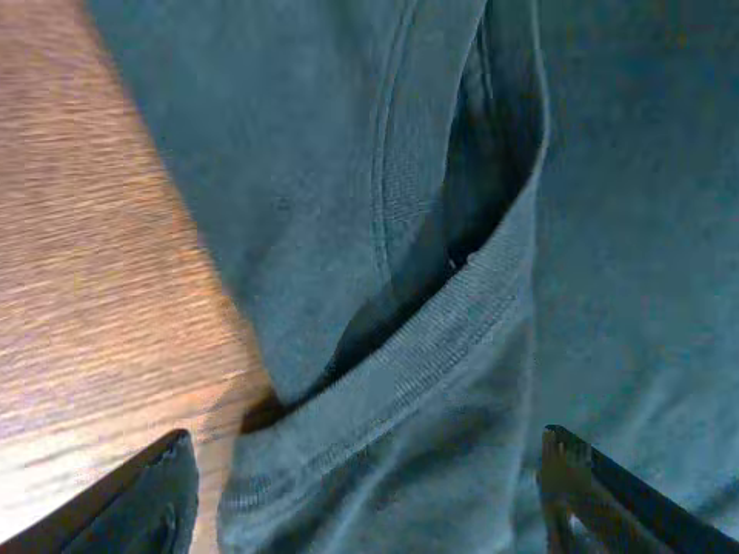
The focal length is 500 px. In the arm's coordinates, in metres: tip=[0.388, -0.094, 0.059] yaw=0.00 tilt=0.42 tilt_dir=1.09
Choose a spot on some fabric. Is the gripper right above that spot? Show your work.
Fabric: at (347, 114)
Spot straight below the gripper: (325, 363)
Error right in the picture ~ 0.006 m
Error up in the picture ~ 0.078 m
Picture right, in the arm's axes = (cos(yaw), sin(yaw)) = (cos(0.00), sin(0.00)) = (1.000, 0.000)
Picture up, in the arm's axes = (-sin(yaw), cos(yaw)) = (0.000, 1.000)
Move = error right * picture right + error up * picture up = 0.006 * (1.000, 0.000) + 0.078 * (0.000, 1.000) = (0.006, 0.078) m
Goal = tip + move = (0.388, -0.094) + (0.006, 0.078) = (0.394, -0.016) m
Length of the move = sqrt(0.006**2 + 0.078**2) = 0.078 m
Lined up (within 0.02 m)? 0.078 >= 0.02, so no
